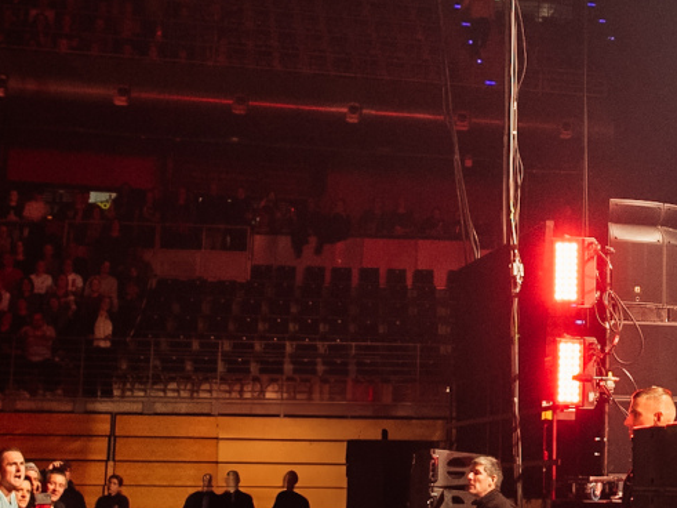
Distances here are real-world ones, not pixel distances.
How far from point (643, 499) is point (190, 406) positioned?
1186 cm

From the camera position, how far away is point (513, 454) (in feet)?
28.0

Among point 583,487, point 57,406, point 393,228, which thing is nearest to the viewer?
point 583,487

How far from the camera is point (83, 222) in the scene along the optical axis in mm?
17105

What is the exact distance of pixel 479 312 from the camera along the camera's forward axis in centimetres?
1009

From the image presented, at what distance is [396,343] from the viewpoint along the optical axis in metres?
16.1

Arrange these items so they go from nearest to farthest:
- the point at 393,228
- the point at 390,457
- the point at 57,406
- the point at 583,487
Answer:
the point at 583,487, the point at 390,457, the point at 57,406, the point at 393,228

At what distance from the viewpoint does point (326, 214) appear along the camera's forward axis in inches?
707

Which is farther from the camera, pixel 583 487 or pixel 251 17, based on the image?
pixel 251 17

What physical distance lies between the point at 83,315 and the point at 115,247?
133 centimetres

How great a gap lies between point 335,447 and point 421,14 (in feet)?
25.5

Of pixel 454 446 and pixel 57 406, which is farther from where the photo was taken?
pixel 57 406

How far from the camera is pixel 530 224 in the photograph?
1840cm

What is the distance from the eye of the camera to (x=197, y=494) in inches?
493

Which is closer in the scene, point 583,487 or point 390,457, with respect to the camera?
point 583,487

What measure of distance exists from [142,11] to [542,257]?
1114 cm

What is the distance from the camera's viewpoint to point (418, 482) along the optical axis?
7704 millimetres

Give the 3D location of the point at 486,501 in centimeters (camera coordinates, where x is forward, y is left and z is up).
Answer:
(650, -82, -138)

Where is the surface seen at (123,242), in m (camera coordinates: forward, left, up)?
(17.07, 3.03, 0.16)

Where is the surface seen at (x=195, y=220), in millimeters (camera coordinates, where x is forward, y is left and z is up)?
(17714, 2102, 494)

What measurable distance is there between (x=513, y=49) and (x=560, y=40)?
11.2m

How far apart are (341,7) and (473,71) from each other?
103 inches

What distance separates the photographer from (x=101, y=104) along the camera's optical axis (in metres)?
17.5
